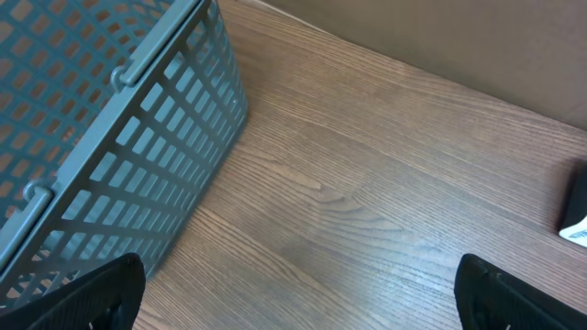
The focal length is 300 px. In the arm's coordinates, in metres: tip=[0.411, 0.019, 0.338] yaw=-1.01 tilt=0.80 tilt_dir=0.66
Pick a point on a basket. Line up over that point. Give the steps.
Basket: pixel (123, 99)
Where the gripper would land: (318, 271)
Offset right in the picture ≈ -0.135 m
Offset up in the picture ≈ 0.119 m
Picture right, in the arm's axes = (cos(yaw), sin(yaw)) = (cos(-1.01), sin(-1.01)) = (0.532, -0.847)
Picture up, in the arm's axes = (-sin(yaw), cos(yaw)) = (0.847, 0.532)
Move = offset right × picture right + offset up × picture up = -0.135 × (0.532, -0.847) + 0.119 × (0.847, 0.532) = (0.029, 0.178) m
Target = tip + move = (0.411, 0.019) + (0.029, 0.178) = (0.440, 0.197) m
Length of the move = √(0.029² + 0.178²) = 0.180 m
Lined up to begin with (within 0.02 m)? 0.180 ≥ 0.02, so no
